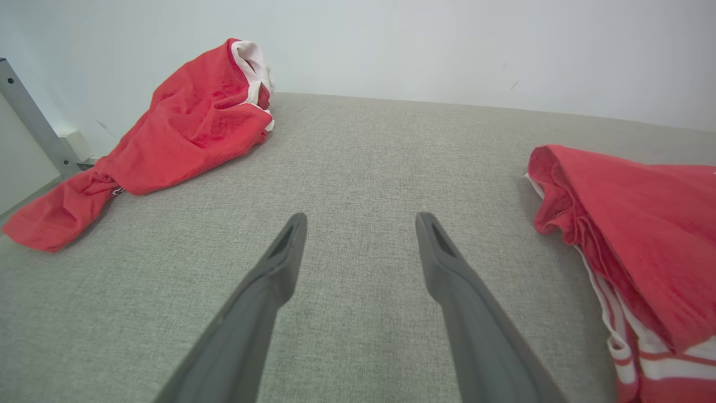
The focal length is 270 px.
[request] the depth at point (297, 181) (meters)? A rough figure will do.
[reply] Approximately 0.25 meters.
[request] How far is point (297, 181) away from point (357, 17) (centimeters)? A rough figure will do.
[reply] Approximately 45 centimeters.
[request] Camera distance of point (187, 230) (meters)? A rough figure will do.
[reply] Approximately 0.21 meters.
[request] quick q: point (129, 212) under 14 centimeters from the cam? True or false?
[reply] False.
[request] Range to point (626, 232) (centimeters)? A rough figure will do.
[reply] Approximately 16 centimeters.
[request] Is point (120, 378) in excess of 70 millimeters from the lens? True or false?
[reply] True.
